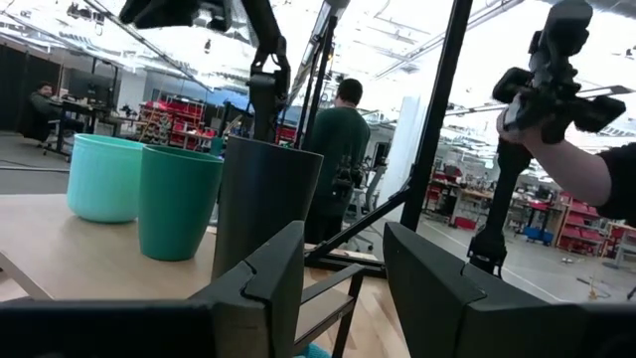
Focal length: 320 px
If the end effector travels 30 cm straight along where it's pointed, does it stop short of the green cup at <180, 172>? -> No.
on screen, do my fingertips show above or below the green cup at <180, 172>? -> Below.
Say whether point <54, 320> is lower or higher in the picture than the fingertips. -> Lower.
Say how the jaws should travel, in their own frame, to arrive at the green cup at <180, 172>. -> 13.7 cm to the left, 3.6 cm down, 17.8 cm forward.
